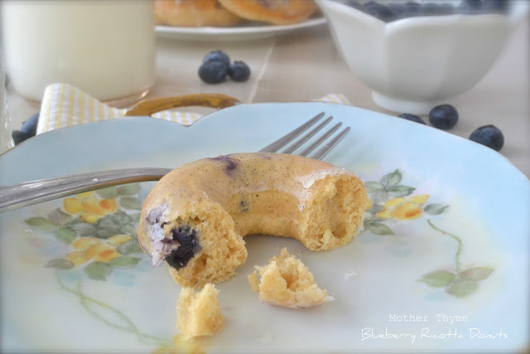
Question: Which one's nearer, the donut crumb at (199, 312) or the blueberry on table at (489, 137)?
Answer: Measured from the camera, the closer of the donut crumb at (199, 312) and the blueberry on table at (489, 137) is the donut crumb.

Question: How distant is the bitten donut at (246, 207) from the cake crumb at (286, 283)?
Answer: Taking depth into account, the cake crumb at (286, 283) and the bitten donut at (246, 207) are 3.5 centimeters apart.

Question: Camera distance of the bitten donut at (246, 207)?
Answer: The bitten donut at (246, 207) is at a depth of 28.9 centimeters.

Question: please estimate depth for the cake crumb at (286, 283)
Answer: Looking through the camera, the cake crumb at (286, 283) is about 26.5 centimeters away.

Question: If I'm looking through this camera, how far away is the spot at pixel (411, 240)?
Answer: The camera sees the spot at pixel (411, 240) at a depth of 28.7 centimeters.

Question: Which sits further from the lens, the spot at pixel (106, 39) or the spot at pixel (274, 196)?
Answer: Checking the spot at pixel (274, 196) against the spot at pixel (106, 39), the farther from the camera turns out to be the spot at pixel (106, 39).

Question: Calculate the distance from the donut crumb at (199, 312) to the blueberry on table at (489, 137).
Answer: The donut crumb at (199, 312) and the blueberry on table at (489, 137) are 18.3 centimeters apart.

